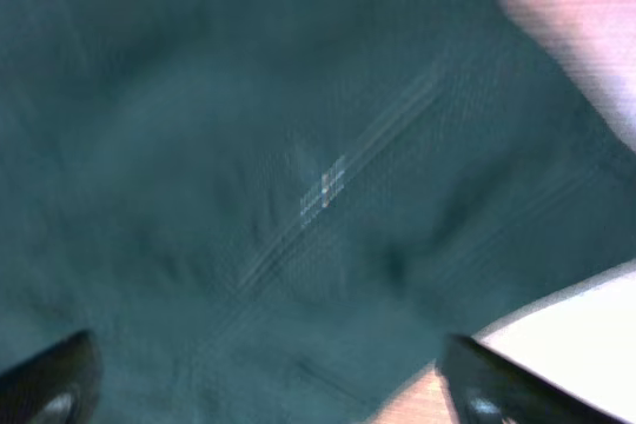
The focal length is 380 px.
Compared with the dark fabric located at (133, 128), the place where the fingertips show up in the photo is lower.
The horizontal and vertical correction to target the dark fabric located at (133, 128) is 3in to the left and 1in up.
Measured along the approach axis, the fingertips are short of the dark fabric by 4in.
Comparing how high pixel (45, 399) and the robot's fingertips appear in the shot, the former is lower.
